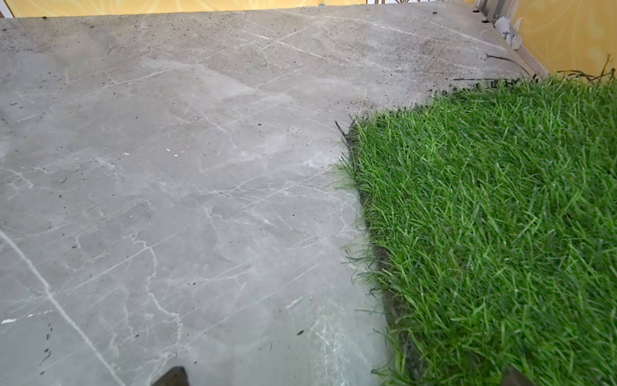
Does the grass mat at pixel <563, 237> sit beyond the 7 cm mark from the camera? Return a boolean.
true
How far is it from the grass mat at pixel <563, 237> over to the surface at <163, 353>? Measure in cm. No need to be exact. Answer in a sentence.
The grass mat at pixel <563, 237> and the surface at <163, 353> sit about 21 cm from each other.
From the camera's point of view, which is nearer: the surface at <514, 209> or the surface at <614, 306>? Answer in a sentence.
Of the surface at <514, 209> and the surface at <614, 306>, the one in front from the camera's view is the surface at <614, 306>.
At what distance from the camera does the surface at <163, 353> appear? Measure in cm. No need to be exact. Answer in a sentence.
The photo places the surface at <163, 353> at a depth of 16 cm.
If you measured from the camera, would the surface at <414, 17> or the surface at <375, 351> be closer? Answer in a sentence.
Of the surface at <375, 351> and the surface at <414, 17>, the one nearer the lens is the surface at <375, 351>.
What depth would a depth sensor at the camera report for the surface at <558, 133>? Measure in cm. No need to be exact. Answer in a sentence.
The camera is separated from the surface at <558, 133> by 21 cm.
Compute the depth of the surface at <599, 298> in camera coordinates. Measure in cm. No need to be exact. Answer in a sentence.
The distance between the lens and the surface at <599, 298> is 14 cm.
